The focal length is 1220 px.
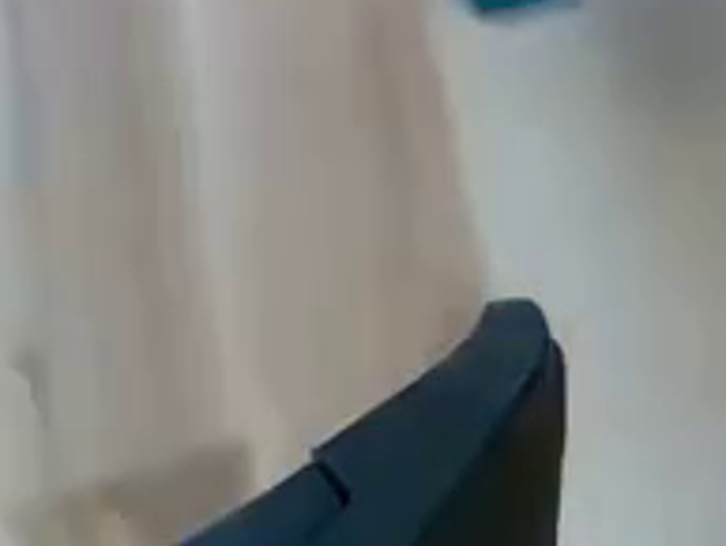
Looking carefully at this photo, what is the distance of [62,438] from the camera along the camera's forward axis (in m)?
0.216

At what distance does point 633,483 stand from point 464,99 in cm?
7.0

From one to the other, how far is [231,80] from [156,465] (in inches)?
2.62

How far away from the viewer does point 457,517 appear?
0.239 ft

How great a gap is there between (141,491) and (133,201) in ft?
0.163

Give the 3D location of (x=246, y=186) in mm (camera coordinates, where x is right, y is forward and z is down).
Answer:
(-18, 217, -15)

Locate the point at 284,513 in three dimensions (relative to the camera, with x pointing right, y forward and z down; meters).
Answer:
(-0.004, 0.073, 0.013)

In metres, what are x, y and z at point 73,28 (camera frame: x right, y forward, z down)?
(-0.052, 0.242, -0.046)

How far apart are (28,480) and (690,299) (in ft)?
0.359

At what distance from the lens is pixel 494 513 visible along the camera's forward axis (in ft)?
0.266

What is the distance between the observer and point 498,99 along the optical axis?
0.204 meters

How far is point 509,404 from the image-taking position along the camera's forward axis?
84mm

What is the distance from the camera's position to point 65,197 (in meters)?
0.231

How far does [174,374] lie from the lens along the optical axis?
0.694 ft

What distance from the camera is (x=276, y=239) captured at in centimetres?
21.2

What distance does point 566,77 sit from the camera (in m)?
0.201
